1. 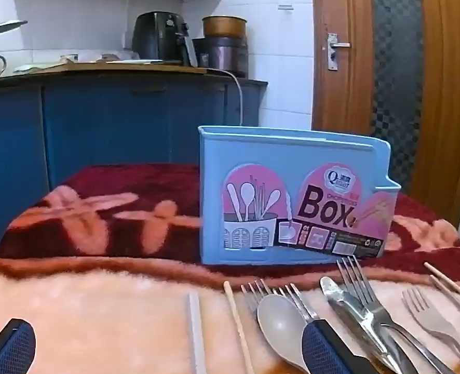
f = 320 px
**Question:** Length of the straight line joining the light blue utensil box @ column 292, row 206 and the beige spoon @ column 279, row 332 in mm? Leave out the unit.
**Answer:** 105

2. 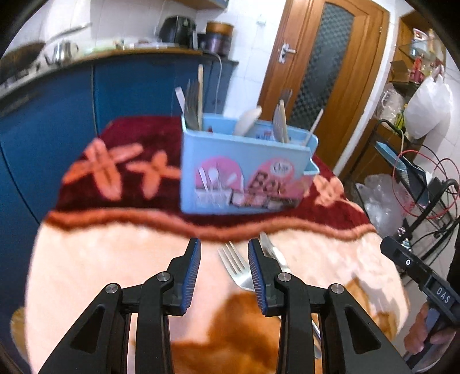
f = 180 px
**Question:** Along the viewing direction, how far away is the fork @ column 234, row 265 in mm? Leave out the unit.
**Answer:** 179

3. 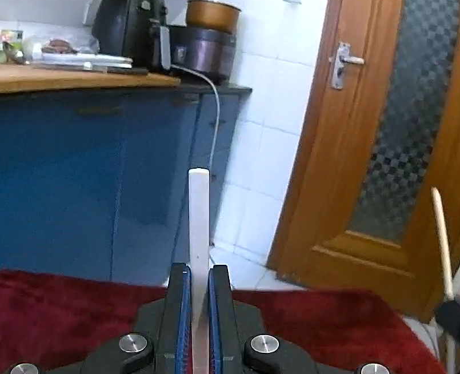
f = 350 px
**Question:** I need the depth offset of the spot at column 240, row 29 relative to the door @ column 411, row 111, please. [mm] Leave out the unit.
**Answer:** 219

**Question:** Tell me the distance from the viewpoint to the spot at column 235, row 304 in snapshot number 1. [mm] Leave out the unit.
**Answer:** 209

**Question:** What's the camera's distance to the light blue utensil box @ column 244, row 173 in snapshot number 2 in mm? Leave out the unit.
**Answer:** 193

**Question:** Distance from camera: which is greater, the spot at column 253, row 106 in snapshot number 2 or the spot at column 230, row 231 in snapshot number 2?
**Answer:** spot at column 253, row 106 in snapshot number 2

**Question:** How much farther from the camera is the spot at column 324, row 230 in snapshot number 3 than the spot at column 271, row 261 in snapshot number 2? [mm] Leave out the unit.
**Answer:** 1359

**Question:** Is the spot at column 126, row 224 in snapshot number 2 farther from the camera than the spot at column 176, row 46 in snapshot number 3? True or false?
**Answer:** false

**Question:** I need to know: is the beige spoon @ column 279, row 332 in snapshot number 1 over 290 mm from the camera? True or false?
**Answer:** false

